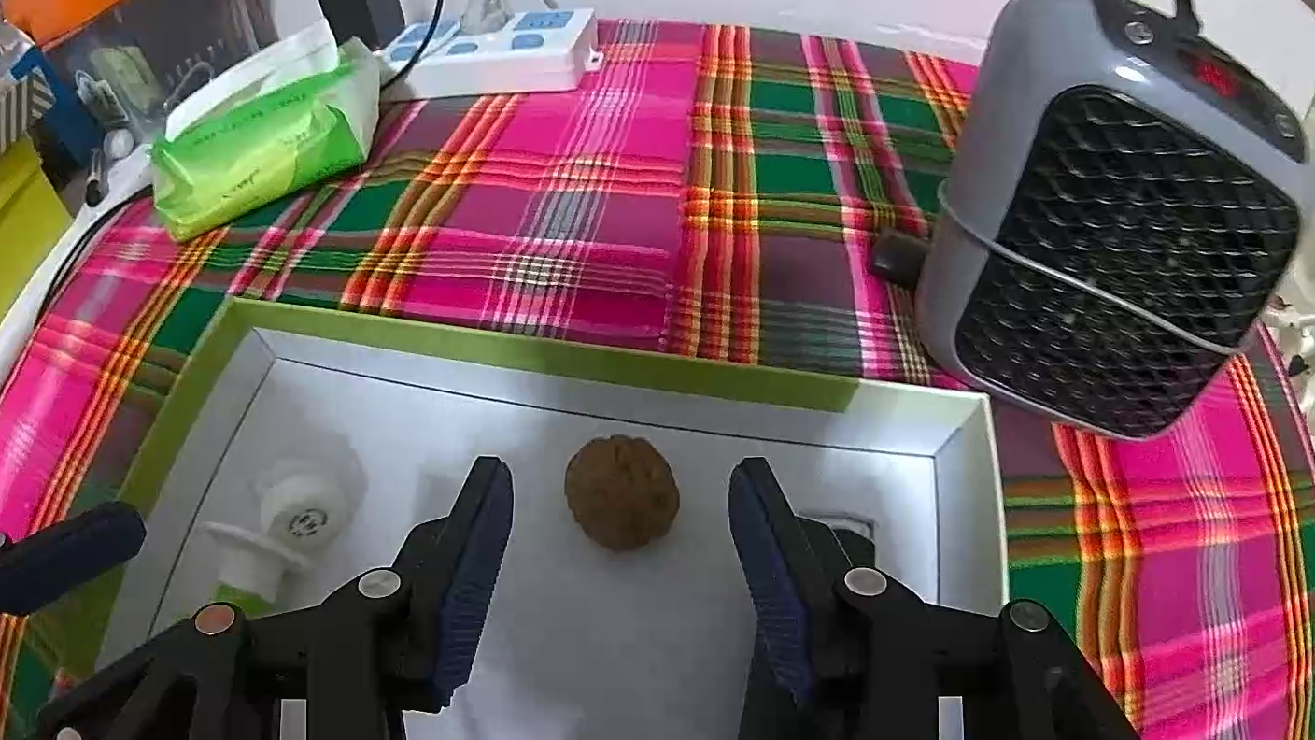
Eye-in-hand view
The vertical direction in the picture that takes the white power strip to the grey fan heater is down.
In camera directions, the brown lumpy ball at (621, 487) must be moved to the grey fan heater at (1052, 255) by 0.110 m right, 0.057 m up and 0.021 m back.
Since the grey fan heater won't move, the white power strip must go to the right in the image to meet it.
